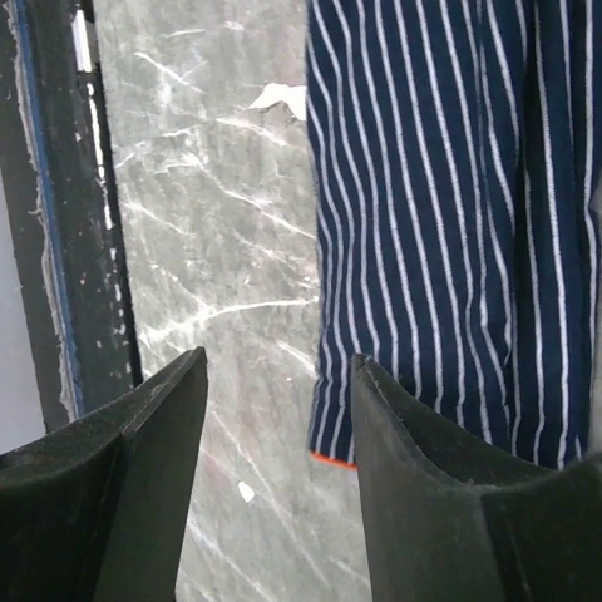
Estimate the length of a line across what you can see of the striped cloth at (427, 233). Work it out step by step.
Real span ~ 8.5 cm
Edge pixels: (317, 233), (598, 233)
Apparent span = 598 - 317 = 281 px
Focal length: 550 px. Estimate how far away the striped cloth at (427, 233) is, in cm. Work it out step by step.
Depth = focal length * real span / apparent span = 550 * 8.5 / 281 = 16.6 cm
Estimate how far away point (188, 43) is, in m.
0.23
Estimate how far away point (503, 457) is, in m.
0.08
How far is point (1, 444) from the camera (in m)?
0.45
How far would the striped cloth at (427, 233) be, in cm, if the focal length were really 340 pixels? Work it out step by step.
Depth = focal length * real span / apparent span = 340 * 8.5 / 281 = 10.3 cm
